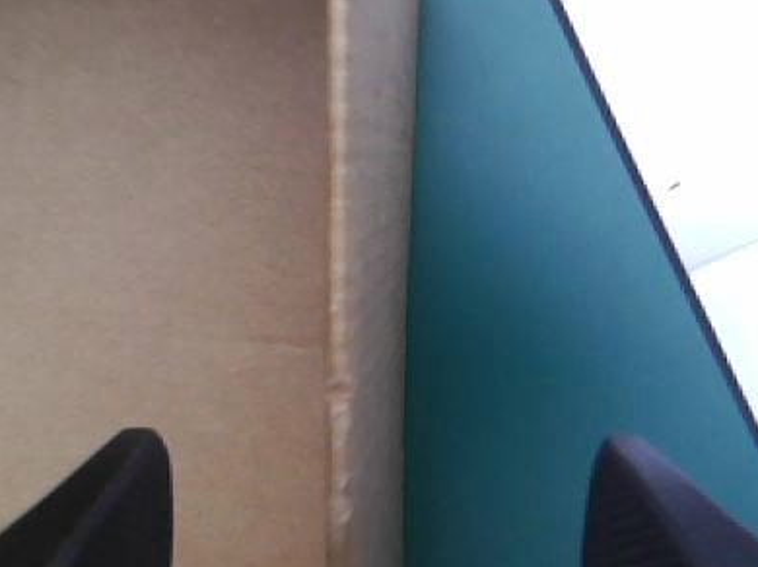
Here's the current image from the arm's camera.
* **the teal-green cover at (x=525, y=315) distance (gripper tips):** 4.5 in
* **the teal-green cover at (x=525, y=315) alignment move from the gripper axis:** 1.4 in to the right, 0.9 in down
